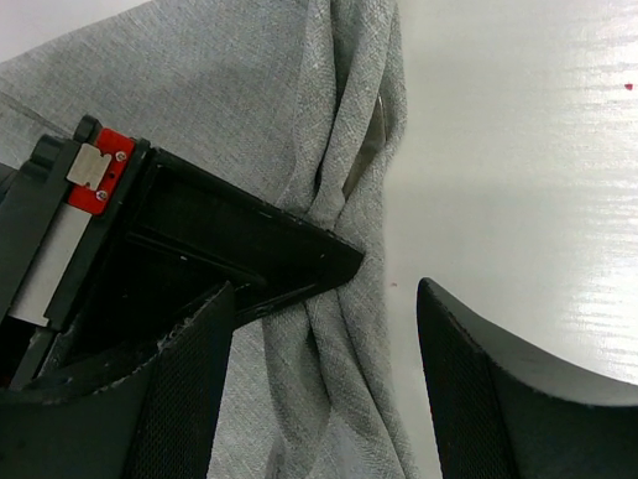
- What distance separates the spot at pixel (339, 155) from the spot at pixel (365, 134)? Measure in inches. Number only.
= 0.6
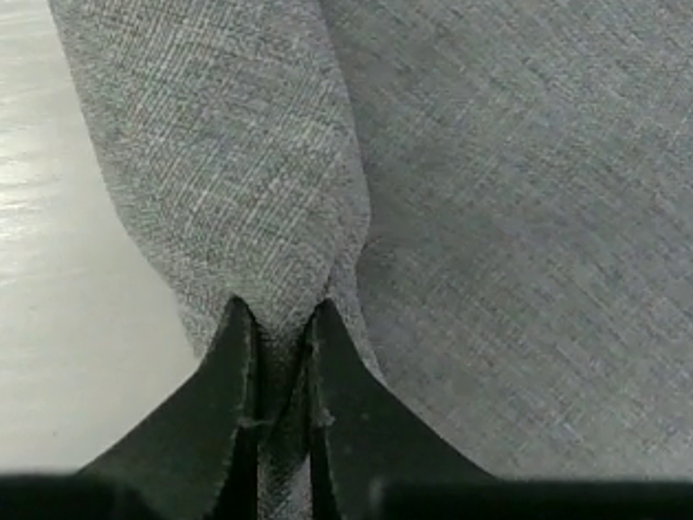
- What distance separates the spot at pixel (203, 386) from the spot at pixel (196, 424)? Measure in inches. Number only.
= 0.6
